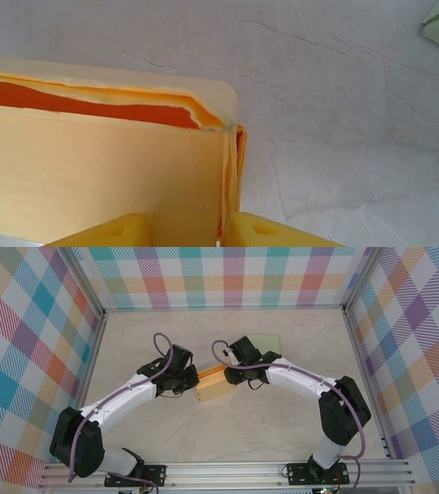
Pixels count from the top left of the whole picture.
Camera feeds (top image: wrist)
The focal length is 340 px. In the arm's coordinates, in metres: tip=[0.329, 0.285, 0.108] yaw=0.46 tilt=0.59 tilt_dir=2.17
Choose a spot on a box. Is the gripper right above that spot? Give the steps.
Box: pixel (65, 162)
Going straight down, the gripper lands at: (188, 230)
Error right in the picture ≈ -0.034 m
Error up in the picture ≈ 0.019 m
Picture right, in the arm's axes = (cos(yaw), sin(yaw)) = (cos(0.46), sin(0.46)) = (0.896, 0.444)
Picture up, in the arm's axes = (-sin(yaw), cos(yaw)) = (-0.444, 0.896)
Move = error right × picture right + error up × picture up = -0.034 × (0.896, 0.444) + 0.019 × (-0.444, 0.896) = (-0.039, 0.002) m
Goal = tip + move = (0.329, 0.285) + (-0.039, 0.002) = (0.290, 0.287) m
Distance to move = √((-0.039)² + 0.002²) = 0.039 m
Lined up (within 0.02 m)? 0.039 ≥ 0.02, so no
